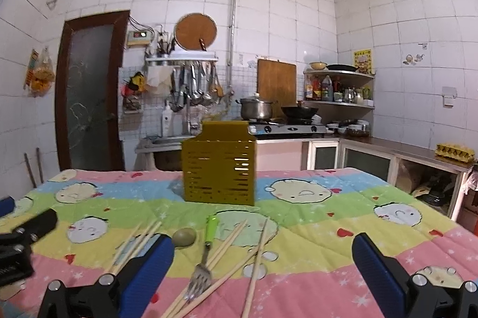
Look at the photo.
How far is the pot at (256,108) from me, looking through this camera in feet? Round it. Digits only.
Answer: 5
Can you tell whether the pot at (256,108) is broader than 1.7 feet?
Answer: no
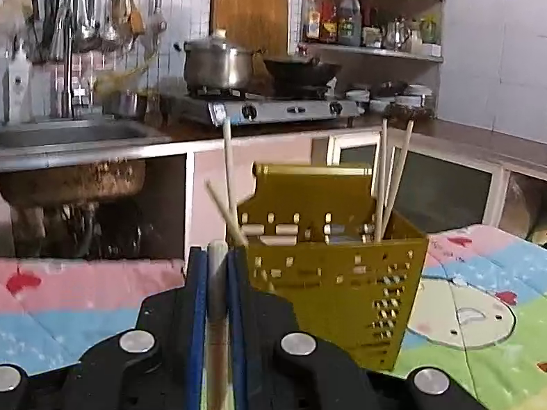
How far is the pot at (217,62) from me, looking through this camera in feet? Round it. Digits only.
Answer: 5
